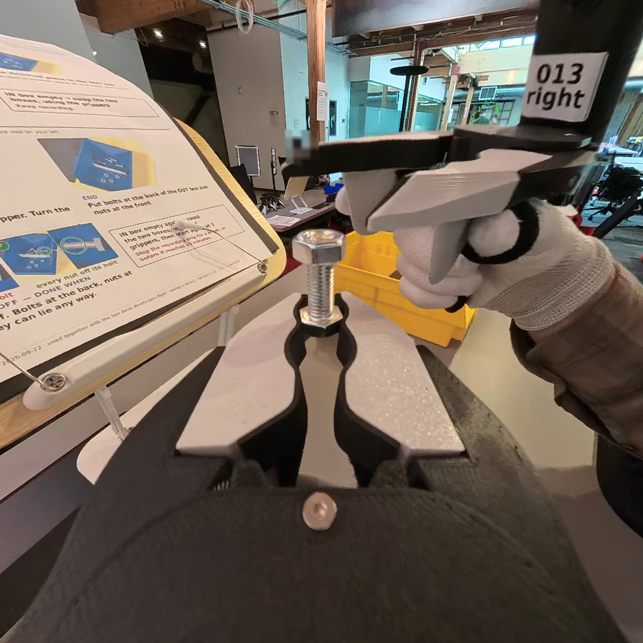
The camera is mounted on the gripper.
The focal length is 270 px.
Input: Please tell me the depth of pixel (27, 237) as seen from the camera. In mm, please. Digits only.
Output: 200
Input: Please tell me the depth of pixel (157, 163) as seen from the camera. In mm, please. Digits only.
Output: 288
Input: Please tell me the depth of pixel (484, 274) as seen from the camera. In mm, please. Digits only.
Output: 194
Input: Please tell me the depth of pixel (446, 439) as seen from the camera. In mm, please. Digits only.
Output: 65
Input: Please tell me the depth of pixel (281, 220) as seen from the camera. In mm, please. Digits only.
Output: 2499
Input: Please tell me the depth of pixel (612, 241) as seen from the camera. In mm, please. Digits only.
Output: 4027
